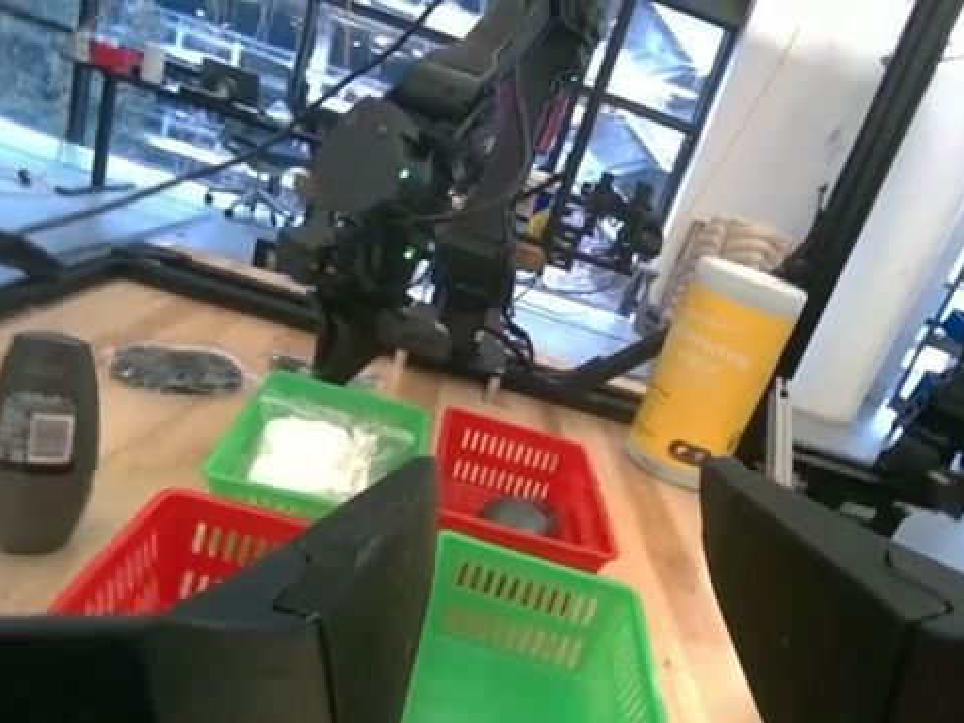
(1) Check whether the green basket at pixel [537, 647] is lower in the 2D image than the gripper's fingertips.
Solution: Yes.
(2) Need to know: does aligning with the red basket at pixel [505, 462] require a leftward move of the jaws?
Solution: yes
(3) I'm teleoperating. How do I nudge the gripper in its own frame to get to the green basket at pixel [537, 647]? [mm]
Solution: 2 millimeters left, 202 millimeters down and 181 millimeters forward, gripper frame.
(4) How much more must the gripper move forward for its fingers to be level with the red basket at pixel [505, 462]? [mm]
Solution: It's 359 millimeters.
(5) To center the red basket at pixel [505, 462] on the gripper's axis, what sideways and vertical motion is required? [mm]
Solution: To line the gripper up with the red basket at pixel [505, 462] in its own frame, it should move 24 millimeters left and 185 millimeters down.
